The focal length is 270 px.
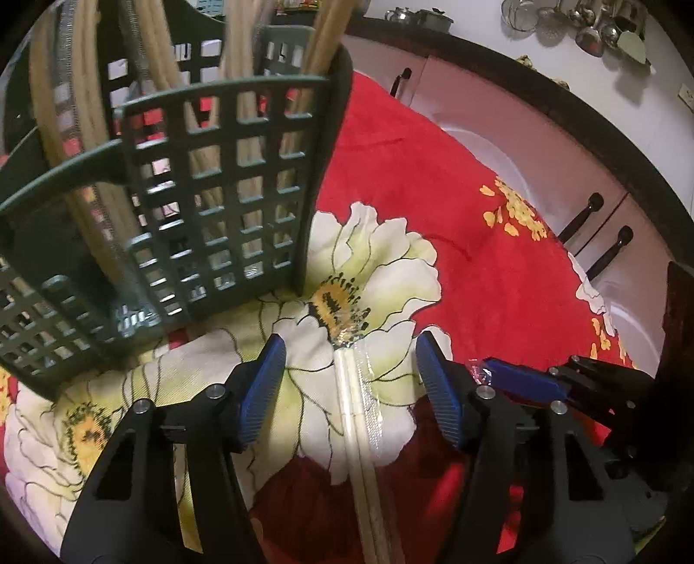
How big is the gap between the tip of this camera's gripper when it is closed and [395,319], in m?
0.030

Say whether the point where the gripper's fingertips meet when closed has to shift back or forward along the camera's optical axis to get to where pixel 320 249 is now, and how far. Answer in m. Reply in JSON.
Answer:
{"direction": "forward", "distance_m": 0.021}

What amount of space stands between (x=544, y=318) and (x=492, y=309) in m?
0.060

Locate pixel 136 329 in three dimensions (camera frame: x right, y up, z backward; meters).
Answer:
(-0.091, -0.023, -0.088)

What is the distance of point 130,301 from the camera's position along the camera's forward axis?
92 mm

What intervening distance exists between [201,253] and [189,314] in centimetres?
3.4

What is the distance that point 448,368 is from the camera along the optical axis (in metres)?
0.092

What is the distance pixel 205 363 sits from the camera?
97 millimetres

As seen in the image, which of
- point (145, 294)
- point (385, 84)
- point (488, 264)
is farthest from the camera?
point (385, 84)

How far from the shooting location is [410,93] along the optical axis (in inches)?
16.00

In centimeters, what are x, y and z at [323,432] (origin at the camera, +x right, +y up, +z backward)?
(-1.0, -6.5, -9.8)

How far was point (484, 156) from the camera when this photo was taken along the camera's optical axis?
336 mm

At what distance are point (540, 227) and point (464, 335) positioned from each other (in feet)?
0.667

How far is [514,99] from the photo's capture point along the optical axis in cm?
25.1

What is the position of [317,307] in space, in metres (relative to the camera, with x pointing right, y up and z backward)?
(-0.014, -0.015, -0.127)

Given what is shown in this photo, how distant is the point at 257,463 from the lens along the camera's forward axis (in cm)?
8.2

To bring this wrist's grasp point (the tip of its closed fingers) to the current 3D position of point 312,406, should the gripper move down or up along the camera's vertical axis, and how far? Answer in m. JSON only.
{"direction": "down", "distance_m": 0.021}

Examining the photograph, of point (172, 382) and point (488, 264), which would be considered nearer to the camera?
point (172, 382)

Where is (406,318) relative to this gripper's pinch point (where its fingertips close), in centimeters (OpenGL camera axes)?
(3.2, 1.2, -0.9)

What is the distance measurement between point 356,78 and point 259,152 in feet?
1.486

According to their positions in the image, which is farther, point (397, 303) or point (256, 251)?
point (397, 303)

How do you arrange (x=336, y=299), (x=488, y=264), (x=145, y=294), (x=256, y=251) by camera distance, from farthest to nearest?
(x=488, y=264) > (x=336, y=299) > (x=256, y=251) > (x=145, y=294)

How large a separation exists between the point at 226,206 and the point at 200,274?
0.032 m

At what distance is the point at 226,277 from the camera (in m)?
0.108

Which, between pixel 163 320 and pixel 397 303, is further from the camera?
pixel 397 303

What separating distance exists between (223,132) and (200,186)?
0.69 inches

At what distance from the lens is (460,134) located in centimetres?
35.9
